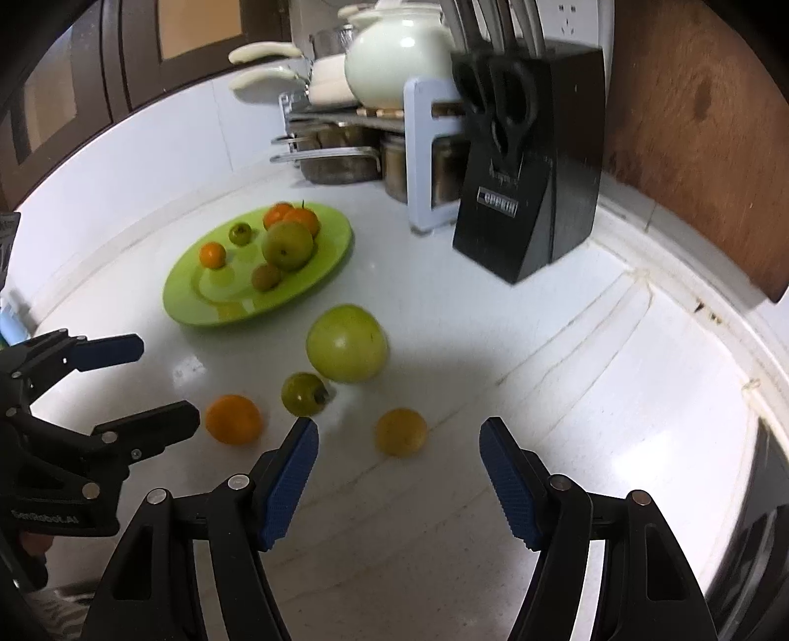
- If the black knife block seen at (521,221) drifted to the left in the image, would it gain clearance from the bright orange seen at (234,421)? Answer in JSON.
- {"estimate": "no"}
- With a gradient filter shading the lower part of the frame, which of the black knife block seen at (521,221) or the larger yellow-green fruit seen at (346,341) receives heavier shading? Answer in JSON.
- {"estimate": "the larger yellow-green fruit"}
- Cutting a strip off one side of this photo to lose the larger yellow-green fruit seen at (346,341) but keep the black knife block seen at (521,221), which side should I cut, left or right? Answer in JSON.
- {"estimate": "left"}
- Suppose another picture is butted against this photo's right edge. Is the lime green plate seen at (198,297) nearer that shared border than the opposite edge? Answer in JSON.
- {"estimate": "no"}
